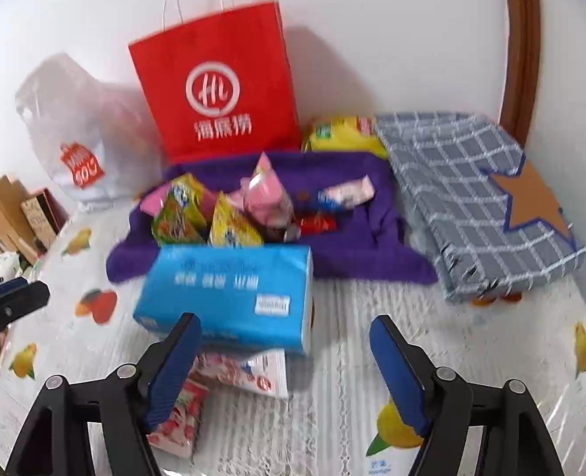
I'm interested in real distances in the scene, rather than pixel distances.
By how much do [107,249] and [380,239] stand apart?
391 mm

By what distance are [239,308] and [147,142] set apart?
0.378 m

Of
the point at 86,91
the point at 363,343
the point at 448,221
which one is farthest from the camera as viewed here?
the point at 86,91

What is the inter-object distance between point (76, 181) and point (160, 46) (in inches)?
11.64

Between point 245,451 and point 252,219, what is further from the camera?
point 252,219

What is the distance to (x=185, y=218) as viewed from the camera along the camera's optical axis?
0.998ft

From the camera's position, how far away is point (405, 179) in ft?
0.994

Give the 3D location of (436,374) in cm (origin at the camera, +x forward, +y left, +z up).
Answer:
(6.8, -4.5, -4.2)

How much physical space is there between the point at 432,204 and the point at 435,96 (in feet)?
1.054

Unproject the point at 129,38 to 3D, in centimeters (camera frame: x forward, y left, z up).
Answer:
(34.4, 30.9, 39.0)

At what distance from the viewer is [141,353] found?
0.233 m

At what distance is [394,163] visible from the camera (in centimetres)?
33.2

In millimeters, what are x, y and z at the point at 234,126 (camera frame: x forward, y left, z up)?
(383, 89, 170)

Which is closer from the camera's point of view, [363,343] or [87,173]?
[363,343]

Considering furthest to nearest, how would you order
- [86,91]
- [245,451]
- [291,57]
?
[291,57], [86,91], [245,451]

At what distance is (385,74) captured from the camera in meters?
0.415

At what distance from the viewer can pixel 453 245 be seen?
234 millimetres

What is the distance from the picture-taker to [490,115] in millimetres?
435

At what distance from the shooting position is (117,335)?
0.250 meters

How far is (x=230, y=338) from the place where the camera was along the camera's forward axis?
0.196 meters

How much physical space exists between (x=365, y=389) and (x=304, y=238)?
0.583ft

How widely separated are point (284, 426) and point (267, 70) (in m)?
0.402

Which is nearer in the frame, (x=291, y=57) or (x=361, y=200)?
(x=361, y=200)
